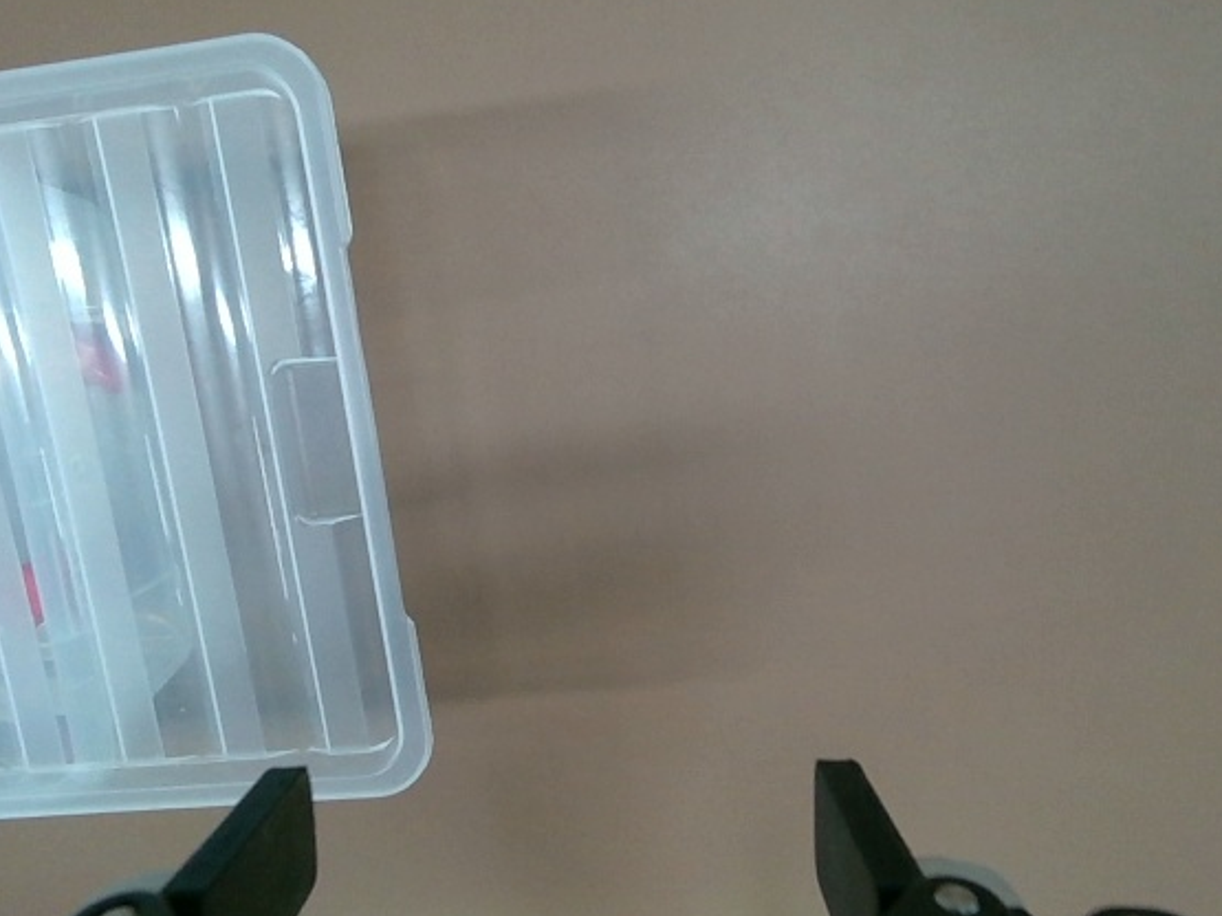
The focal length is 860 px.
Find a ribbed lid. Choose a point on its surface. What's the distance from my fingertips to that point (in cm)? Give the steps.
Where the fingertips would meet: pixel (565, 778), depth ~ 16.4 cm
Ribbed lid: pixel (155, 421), depth ~ 47.5 cm
Forward = object depth - fingertip depth = 47.5 - 16.4 = 31.1 cm
Right of the fingertips ~ -25.1 cm
Down from the fingertips ~ -8.6 cm
Total distance = sqrt(forward**2 + right**2 + down**2) = sqrt(31.1**2 + (-25.1)**2 + (-8.6)**2) = 40.9 cm
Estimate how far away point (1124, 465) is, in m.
0.580
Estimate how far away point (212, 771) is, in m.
0.493
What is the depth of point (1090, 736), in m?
0.615
